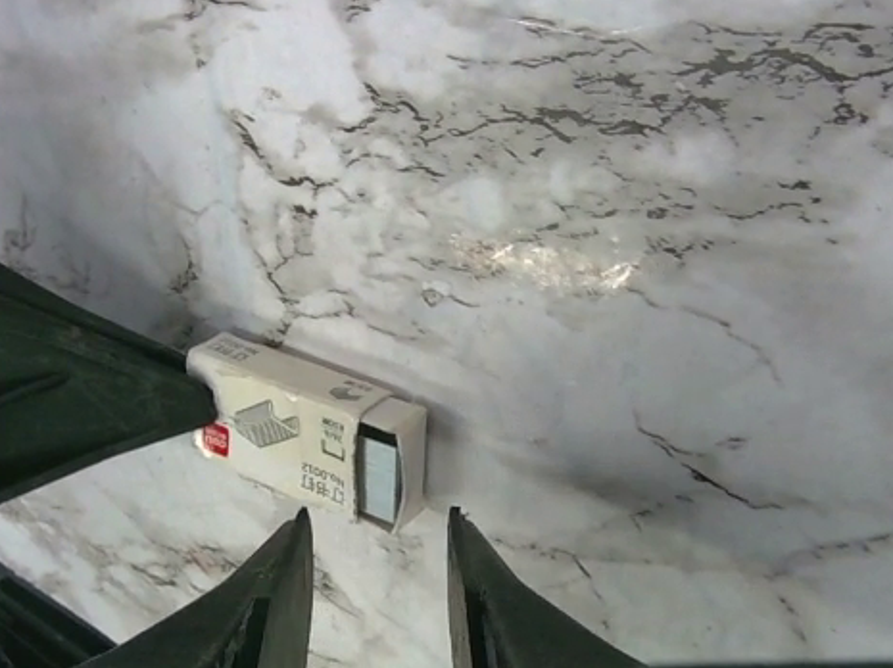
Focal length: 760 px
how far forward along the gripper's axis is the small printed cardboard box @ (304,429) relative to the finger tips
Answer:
3.5cm
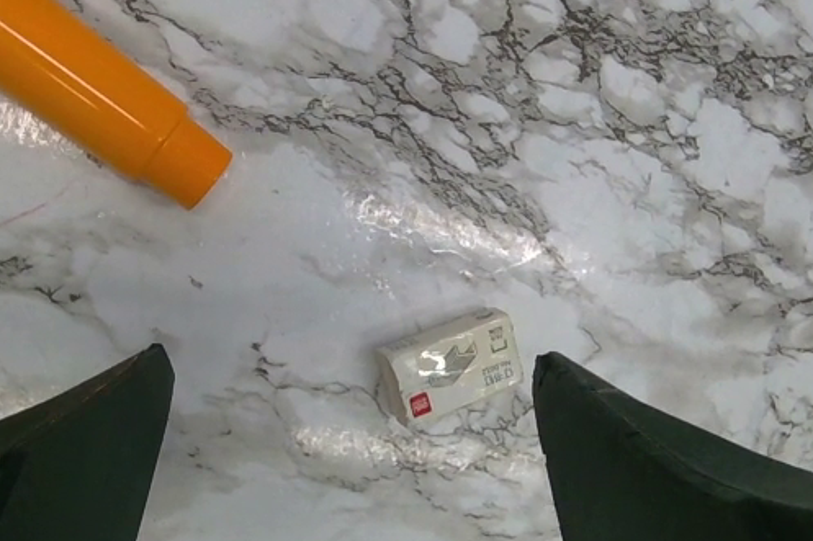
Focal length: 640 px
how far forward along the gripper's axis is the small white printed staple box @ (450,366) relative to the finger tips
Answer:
5.7cm
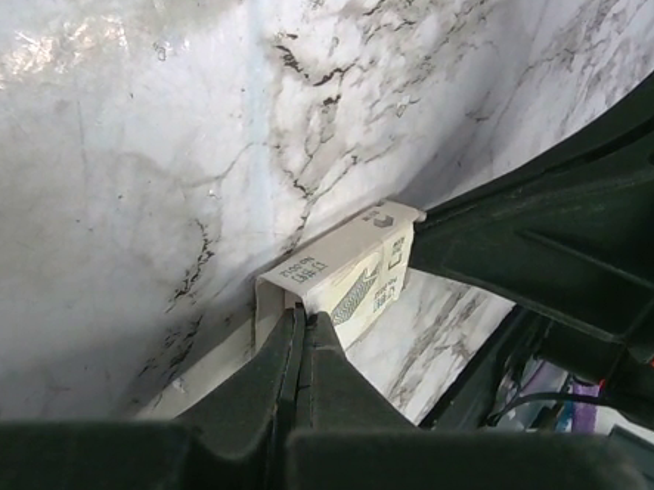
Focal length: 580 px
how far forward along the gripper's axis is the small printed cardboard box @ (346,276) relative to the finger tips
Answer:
1.3cm
